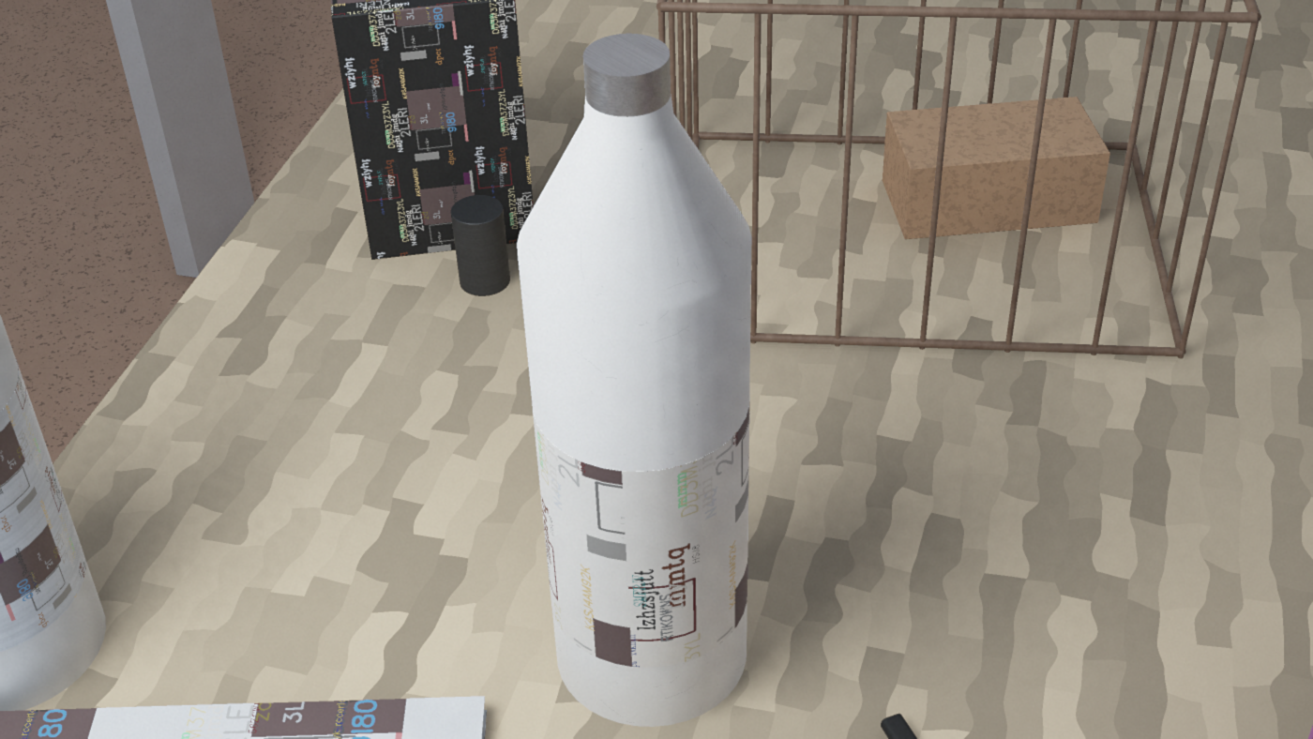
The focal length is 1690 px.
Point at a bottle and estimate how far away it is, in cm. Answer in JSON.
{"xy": [641, 399], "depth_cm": 62.5}
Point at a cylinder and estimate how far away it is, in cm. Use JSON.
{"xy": [480, 245], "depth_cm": 97.0}
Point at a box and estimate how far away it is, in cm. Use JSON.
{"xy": [994, 167], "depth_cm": 99.9}
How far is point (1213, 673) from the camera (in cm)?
76.2
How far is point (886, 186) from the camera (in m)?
1.063
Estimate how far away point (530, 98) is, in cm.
116.7
